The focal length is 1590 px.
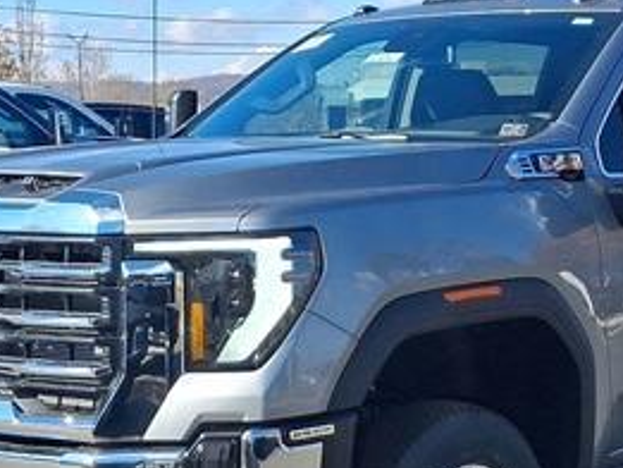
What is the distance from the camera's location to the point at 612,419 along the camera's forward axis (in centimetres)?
512

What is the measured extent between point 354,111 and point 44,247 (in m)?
1.72

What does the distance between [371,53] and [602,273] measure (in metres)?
1.48

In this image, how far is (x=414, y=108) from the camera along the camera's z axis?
561cm

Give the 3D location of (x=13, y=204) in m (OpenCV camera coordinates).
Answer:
(-0.80, -0.08, 4.43)

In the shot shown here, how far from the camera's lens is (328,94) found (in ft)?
19.6

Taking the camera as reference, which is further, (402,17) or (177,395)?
(402,17)

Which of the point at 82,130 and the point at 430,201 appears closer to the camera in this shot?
the point at 430,201

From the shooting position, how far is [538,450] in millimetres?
5187

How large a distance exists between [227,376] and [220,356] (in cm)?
6

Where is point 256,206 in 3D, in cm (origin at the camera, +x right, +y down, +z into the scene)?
(-14, -7, 426)

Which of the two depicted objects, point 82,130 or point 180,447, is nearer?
point 180,447

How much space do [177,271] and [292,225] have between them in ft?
1.05

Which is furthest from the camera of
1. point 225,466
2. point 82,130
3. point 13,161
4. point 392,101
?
point 82,130

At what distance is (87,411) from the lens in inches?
168

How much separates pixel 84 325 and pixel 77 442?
0.31 m

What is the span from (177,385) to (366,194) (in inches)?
30.4

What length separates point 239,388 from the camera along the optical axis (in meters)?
4.12

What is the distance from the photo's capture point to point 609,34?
5.48 metres

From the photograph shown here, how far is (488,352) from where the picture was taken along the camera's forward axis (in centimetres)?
508

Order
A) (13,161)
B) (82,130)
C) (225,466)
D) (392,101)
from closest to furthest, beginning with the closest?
(225,466) → (13,161) → (392,101) → (82,130)

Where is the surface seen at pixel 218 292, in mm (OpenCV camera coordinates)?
(-241, 154, 4203)

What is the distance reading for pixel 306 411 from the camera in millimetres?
4192
